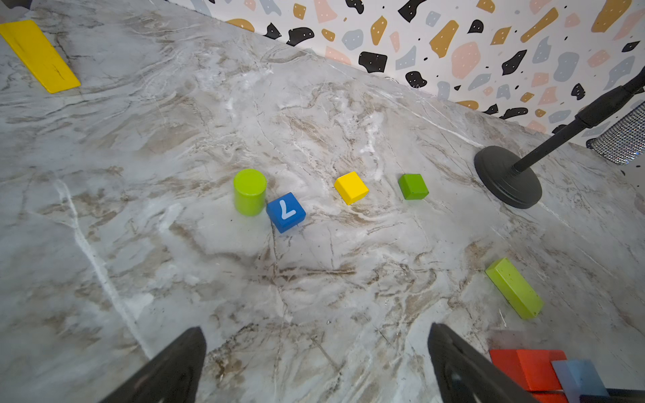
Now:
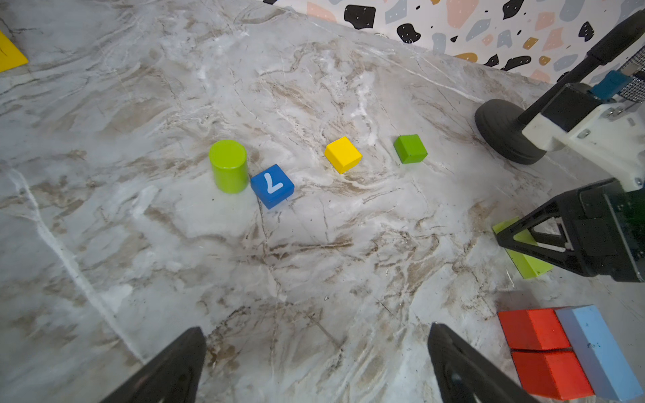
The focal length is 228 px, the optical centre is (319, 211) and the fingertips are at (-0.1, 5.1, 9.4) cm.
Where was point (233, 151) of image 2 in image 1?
[255, 179]
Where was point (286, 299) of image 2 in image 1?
[292, 319]
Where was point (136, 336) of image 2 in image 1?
[153, 343]
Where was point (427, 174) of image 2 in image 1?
[427, 211]
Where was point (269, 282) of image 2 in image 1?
[277, 302]
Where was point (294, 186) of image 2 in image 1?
[305, 214]
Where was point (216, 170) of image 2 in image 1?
[237, 194]
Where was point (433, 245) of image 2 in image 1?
[430, 279]
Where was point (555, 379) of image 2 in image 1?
out of view
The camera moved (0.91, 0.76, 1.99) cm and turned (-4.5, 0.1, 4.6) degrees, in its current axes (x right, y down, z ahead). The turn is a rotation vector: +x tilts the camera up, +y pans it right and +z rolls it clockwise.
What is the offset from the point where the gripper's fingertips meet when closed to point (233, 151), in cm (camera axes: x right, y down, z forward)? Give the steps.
Same point in image 1: (255, 179)
Lens distortion: small
With the camera's turn undone = (255, 179) rotated by (4.5, -0.1, -4.6) degrees = (251, 166)
Disparity in x = 251 - 233 = 18 px
Pixels from centre = 251 - 319 = -68 px
Depth = (focal length · move right - pixels from centre · move ahead) / disparity = (228 · 0.91 - (-68) · 1.99) / 18 = (207.48 - (-135.32)) / 18 = 342.8 / 18 = 19.0 cm
Right of the camera ≈ -7.2 cm
Down from the camera ≈ -4.7 cm
From the fingertips = (right, down, depth) - fingertips = (-7.2, -4.7, 19.0) - (-0.1, 5.1, 9.4) = (-7.1, -9.8, 9.6) cm
Would closing now pinch that exact spot? no
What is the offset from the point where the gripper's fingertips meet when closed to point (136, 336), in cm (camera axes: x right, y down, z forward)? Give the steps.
Same point in image 1: (153, 343)
Lens distortion: small
With the camera's turn undone = (153, 343) rotated by (4.5, -0.1, -4.6) degrees = (169, 332)
Disparity in x = 169 - 136 = 33 px
Pixels from centre = 169 - 319 = -150 px
Depth = (focal length · move right - pixels from centre · move ahead) / disparity = (228 · 0.91 - (-150) · 1.99) / 33 = (207.48 - (-298.5)) / 33 = 505.98 / 33 = 15.3 cm
Right of the camera ≈ -12.3 cm
Down from the camera ≈ 7.8 cm
From the fingertips = (right, down, depth) - fingertips = (-12.3, 7.8, 15.3) - (-0.1, 5.1, 9.4) = (-12.2, 2.7, 5.9) cm
Would closing now pinch that exact spot? no
